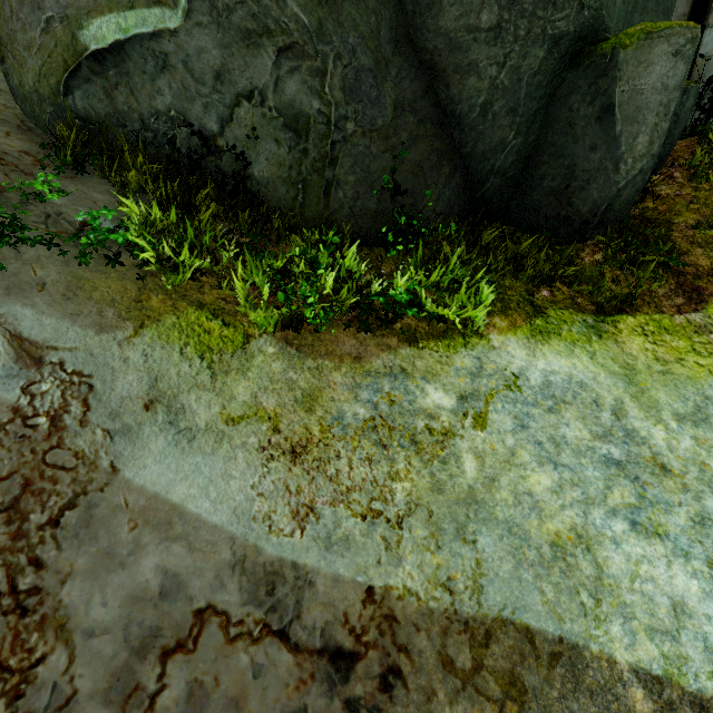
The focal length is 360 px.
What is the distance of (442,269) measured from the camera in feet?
13.7

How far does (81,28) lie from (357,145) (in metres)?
3.21

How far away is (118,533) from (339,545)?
1491 mm

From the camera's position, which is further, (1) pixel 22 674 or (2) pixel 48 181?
(2) pixel 48 181

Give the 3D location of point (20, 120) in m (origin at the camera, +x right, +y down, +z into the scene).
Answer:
(-3.99, -2.80, 4.23)

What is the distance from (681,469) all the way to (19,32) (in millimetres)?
8077

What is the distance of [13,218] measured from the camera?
327cm

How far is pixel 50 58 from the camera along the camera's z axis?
4043 millimetres

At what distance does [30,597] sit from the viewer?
2.15m

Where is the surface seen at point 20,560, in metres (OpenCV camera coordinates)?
(-2.09, 1.27, 2.22)

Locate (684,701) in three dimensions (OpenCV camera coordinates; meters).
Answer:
(1.99, 2.09, 2.17)

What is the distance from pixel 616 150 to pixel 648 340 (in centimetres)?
234

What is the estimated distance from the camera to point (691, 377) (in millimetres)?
3658

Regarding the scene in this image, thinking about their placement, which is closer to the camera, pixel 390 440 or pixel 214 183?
pixel 390 440

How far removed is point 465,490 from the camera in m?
2.91

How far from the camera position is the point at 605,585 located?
2.54 m

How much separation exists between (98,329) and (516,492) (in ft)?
12.4

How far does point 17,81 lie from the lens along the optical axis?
4238 mm

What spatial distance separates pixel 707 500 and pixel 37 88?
790cm

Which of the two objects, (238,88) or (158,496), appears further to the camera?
(238,88)

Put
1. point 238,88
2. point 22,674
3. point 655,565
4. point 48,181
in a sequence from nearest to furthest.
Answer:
point 22,674 → point 655,565 → point 48,181 → point 238,88

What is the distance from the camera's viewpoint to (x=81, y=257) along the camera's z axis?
3.32m

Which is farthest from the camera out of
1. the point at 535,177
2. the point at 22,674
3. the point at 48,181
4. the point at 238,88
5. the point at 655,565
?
the point at 535,177
